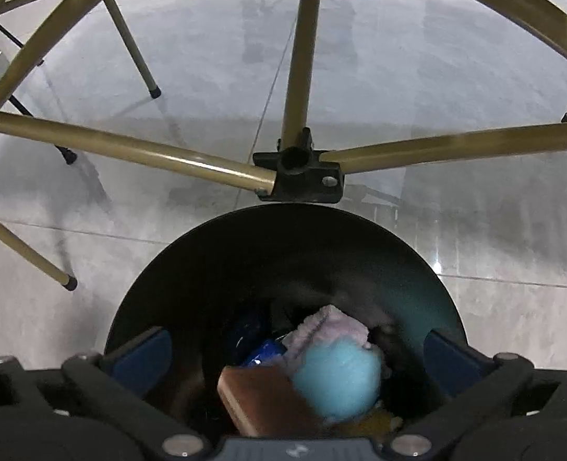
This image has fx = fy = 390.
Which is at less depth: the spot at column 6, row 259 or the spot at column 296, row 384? The spot at column 296, row 384 is in front.
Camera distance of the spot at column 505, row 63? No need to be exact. The spot at column 505, row 63 sits about 667 mm away.
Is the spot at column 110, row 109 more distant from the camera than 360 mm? yes
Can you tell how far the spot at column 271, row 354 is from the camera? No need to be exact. Approximately 435 mm.
